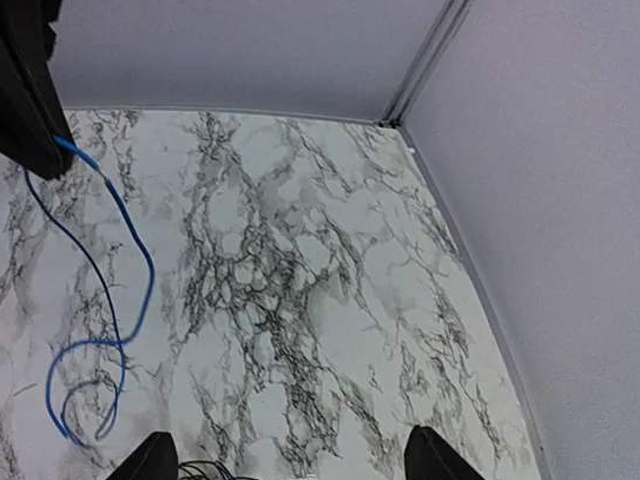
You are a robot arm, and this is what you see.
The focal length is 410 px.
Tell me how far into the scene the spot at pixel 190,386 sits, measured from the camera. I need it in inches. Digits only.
14
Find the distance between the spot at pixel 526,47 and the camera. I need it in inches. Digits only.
19
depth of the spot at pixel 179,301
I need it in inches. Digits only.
16
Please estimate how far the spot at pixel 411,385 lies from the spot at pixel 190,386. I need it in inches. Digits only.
10
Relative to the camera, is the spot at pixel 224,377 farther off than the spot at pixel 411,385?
no
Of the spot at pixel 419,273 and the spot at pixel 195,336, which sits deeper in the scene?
spot at pixel 419,273
